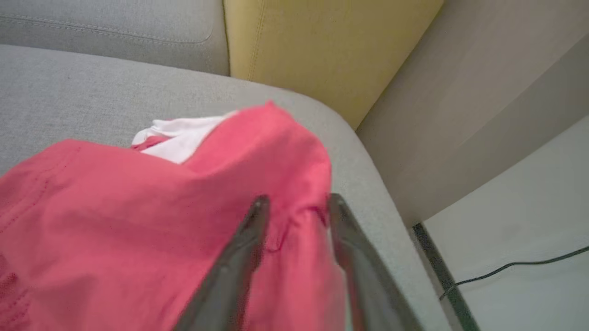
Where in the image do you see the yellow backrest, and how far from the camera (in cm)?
(322, 49), 36.0 cm

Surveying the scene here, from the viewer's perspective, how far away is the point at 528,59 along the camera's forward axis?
27.8 centimetres

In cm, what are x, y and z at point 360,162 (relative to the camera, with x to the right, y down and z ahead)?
(8.3, -2.8, 28.8)

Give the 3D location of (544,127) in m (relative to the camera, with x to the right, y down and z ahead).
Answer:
(0.448, -0.103, 0.388)

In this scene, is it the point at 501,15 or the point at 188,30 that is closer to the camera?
the point at 501,15

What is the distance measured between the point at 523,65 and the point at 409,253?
0.982 ft

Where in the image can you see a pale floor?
[529,221]

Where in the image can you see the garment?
(138, 221)

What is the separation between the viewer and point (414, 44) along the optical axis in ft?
1.304

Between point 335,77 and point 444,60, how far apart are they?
0.182 m

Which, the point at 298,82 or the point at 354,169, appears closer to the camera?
the point at 354,169

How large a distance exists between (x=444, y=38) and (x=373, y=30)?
12.6 cm

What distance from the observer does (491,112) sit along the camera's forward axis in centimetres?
32.6

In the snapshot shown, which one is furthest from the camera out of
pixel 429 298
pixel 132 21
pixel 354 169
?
pixel 132 21

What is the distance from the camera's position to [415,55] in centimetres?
41.7

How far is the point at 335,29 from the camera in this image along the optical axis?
0.340 m

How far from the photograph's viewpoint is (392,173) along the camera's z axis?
1.633 feet

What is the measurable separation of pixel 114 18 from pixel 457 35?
544 mm

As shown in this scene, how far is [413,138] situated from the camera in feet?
1.461

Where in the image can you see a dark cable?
[506,266]

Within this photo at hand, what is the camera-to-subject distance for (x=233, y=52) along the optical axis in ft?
1.362
